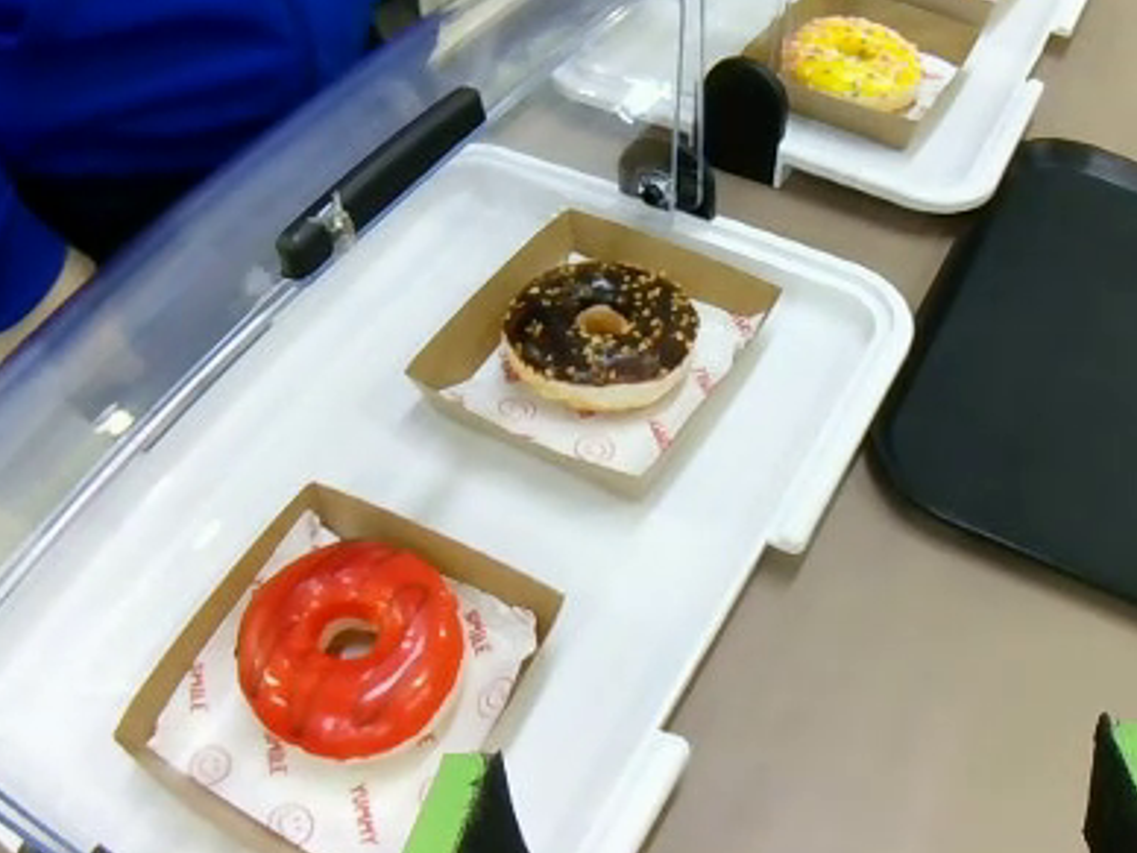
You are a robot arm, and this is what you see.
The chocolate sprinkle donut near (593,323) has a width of 4 inches.
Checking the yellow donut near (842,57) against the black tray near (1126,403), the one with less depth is the black tray.
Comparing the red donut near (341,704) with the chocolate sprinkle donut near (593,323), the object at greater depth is the chocolate sprinkle donut.
